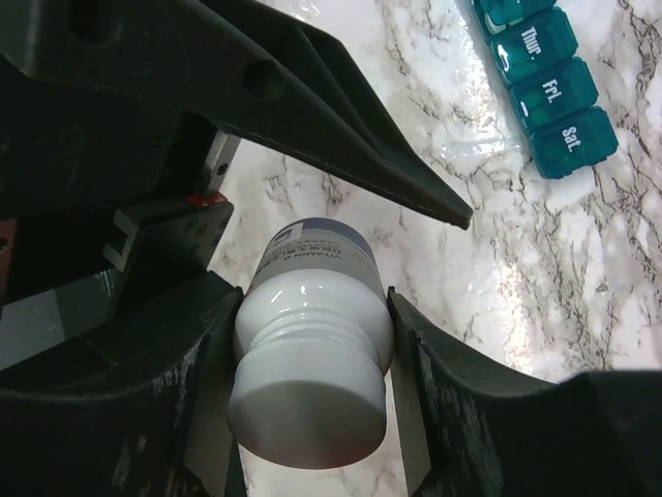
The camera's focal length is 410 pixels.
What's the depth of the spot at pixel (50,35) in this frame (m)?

0.062 m.

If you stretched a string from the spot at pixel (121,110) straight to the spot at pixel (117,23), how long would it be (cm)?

3.5 cm.

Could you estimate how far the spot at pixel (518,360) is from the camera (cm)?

26.7 cm.

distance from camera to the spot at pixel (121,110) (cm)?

9.8 cm.

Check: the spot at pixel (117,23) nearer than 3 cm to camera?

No.

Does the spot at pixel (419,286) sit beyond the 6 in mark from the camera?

Yes.

